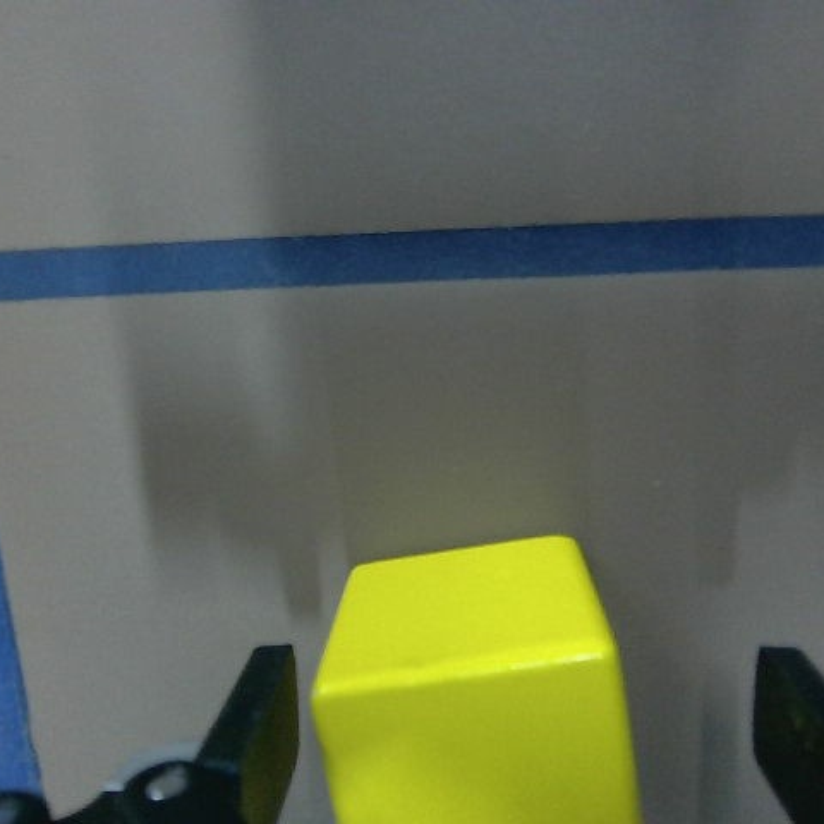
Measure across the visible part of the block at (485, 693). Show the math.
True span ≈ 4.9 cm
Edge pixels: (315, 717), (622, 675)
Apparent span = √((622 - 315)² + (717 - 675)²) = 310 px
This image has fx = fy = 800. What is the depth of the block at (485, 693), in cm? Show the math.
Depth = focal length × true span / apparent span = 800 × 4.9 / 310 = 12.6 cm
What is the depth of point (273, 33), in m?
0.155
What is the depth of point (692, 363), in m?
0.167
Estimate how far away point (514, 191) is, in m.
0.160
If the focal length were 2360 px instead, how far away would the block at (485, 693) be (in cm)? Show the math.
Depth = focal length × true span / apparent span = 2360 × 4.9 / 310 = 37.3 cm
